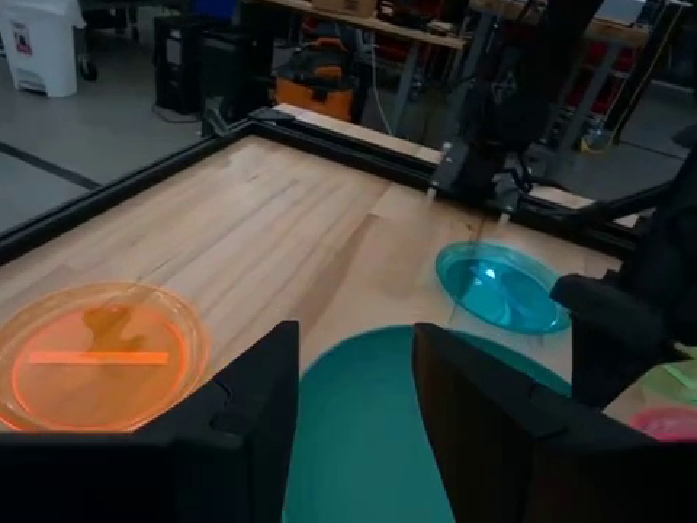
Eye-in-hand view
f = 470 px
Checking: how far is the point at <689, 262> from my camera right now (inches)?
about 11.7in
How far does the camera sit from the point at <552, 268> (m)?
about 0.618m
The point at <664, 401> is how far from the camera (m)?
about 0.456m
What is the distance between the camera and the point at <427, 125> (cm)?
about 318.1cm
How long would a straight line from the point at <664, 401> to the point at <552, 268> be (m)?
about 0.207m
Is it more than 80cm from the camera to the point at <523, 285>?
no
